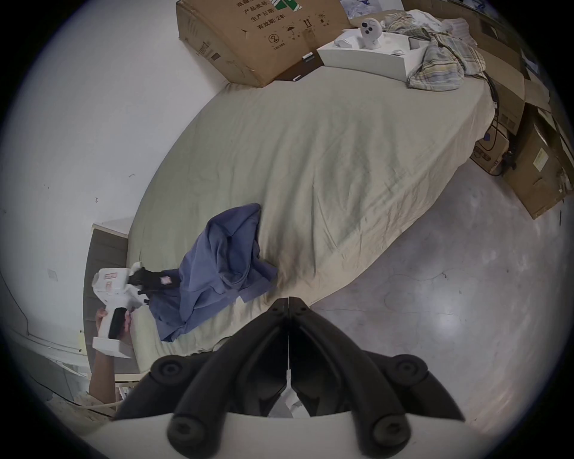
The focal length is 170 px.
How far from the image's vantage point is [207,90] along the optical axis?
76.8 cm

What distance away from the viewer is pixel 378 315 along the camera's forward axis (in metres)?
0.512

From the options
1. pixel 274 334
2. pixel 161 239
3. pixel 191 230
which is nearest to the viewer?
pixel 274 334

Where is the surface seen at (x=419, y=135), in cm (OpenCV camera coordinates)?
(20.4, -14.5, 18.2)

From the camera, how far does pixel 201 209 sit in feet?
1.283

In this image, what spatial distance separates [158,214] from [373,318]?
3.156 feet

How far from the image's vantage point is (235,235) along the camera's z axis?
24.0cm

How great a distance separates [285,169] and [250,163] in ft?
0.332

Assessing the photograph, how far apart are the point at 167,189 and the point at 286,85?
2.072 ft

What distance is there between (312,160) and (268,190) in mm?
93

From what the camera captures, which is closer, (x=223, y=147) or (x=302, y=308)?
(x=302, y=308)

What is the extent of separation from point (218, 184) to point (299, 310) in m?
0.380

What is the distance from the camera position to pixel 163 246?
479 mm

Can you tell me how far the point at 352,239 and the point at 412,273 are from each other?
0.485 m

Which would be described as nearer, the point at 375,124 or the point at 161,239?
the point at 375,124

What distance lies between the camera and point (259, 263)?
22.7cm

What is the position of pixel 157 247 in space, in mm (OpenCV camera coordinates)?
(-479, 67, 511)

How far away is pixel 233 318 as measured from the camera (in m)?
0.258

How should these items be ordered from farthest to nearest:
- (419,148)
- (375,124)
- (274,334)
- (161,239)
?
(161,239) > (375,124) > (419,148) > (274,334)

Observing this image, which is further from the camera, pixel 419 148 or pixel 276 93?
pixel 276 93

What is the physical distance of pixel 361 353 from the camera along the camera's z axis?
2.06 inches

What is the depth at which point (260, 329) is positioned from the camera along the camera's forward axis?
73mm

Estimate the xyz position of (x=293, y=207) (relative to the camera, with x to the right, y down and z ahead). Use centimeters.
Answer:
(0.9, -3.4, 25.6)
